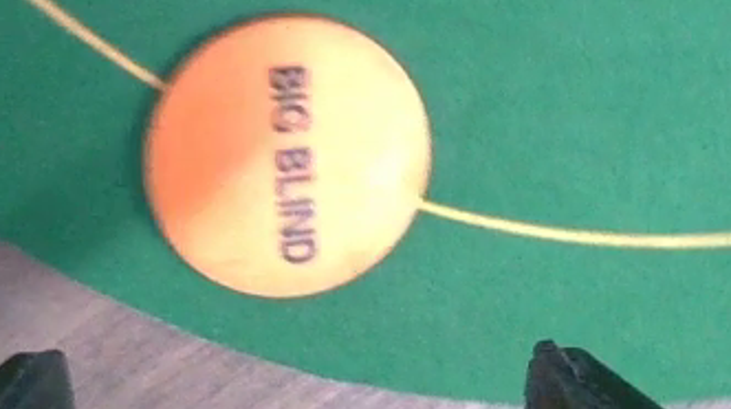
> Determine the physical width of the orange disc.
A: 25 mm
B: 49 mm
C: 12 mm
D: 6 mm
B: 49 mm
